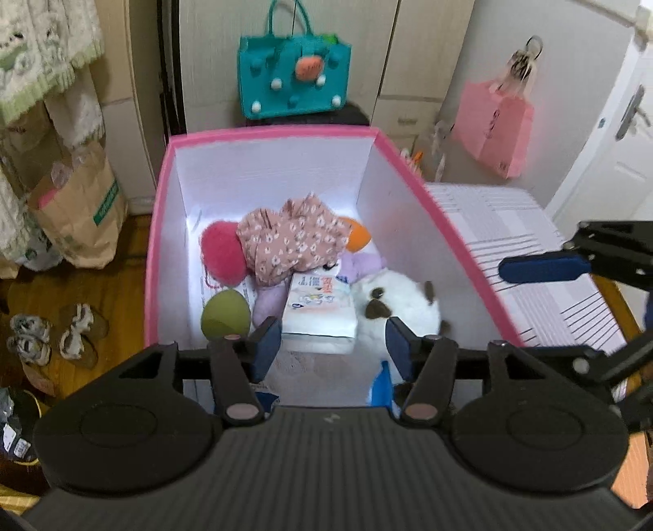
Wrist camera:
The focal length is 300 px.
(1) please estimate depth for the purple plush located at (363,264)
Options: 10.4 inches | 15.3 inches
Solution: 10.4 inches
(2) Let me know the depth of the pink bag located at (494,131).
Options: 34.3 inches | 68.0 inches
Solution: 34.3 inches
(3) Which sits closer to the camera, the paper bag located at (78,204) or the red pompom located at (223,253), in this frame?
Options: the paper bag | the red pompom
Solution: the red pompom
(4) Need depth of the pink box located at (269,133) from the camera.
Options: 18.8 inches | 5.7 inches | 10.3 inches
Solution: 10.3 inches
